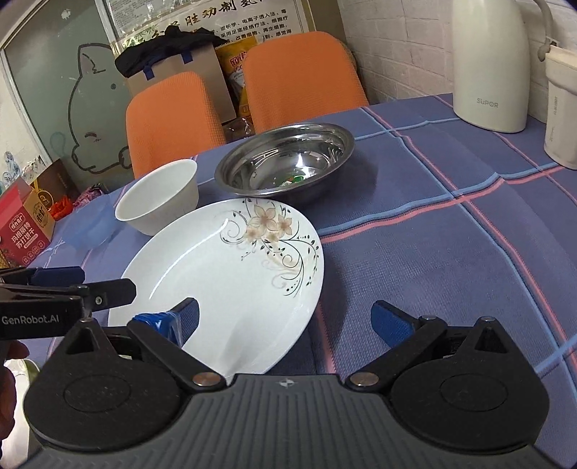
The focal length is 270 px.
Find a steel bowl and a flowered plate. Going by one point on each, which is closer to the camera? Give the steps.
Steel bowl: pixel (288, 162), depth ~ 28.2 cm
Flowered plate: pixel (230, 274), depth ~ 20.8 cm
Compare the depths: 20.8 < 28.2
Closer to the camera: flowered plate
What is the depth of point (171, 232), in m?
0.232
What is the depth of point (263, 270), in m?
0.200
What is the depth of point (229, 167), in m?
0.270
